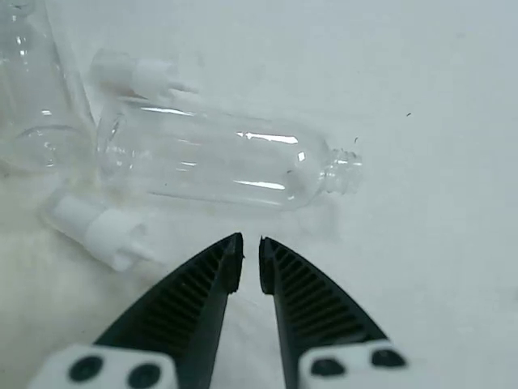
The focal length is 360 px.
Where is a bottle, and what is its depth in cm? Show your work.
Position in the image: (214, 156)
Opposite edges: (97, 142), (360, 171)
Apparent size = √((360 - 97)² + (171 - 142)²) = 265 px
Real size ≈ 14.5 cm
Depth = focal length × real size / apparent size = 360 × 14.5 / 265 = 19.7 cm
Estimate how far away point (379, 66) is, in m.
0.24
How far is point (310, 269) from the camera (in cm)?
11.7
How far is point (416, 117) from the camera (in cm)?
22.4
